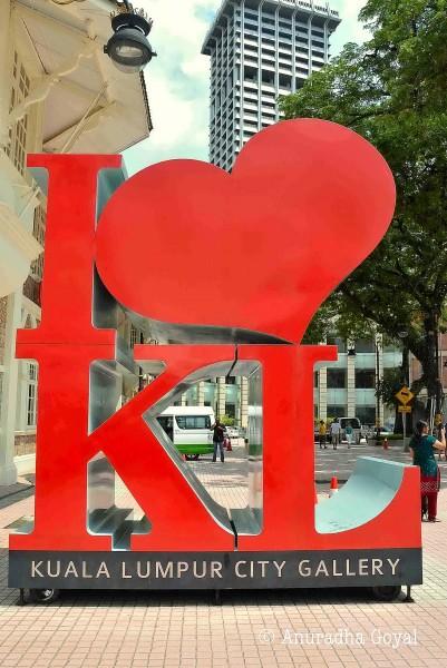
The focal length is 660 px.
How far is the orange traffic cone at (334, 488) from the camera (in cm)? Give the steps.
Opposite edges: (333, 476), (331, 497)
Real span ≈ 31.7 cm
Span in the image = √((333 − 331)² + (497 − 476)²) = 21 px
Depth = focal length × real span / span in the image = 660 × 31.7 / 21 = 996.3 cm
